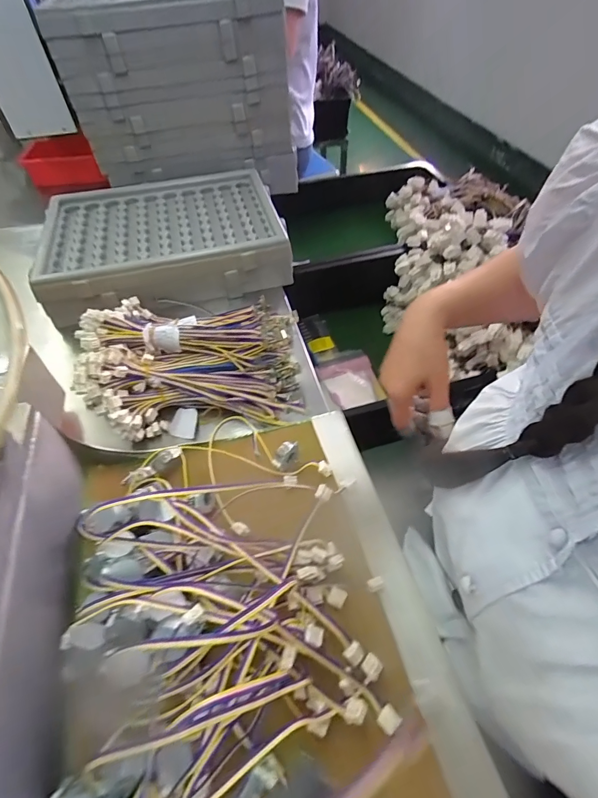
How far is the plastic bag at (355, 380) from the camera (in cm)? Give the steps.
Edge pixels: (336, 351), (360, 407)
Physical size ≈ 13.2 cm
Apparent size = √((360 - 336)² + (407 - 351)²) = 61 px
Focal length ≈ 400 px
Distance = focal length · physical size / apparent size = 400 · 13.2 / 61 = 86.6 cm
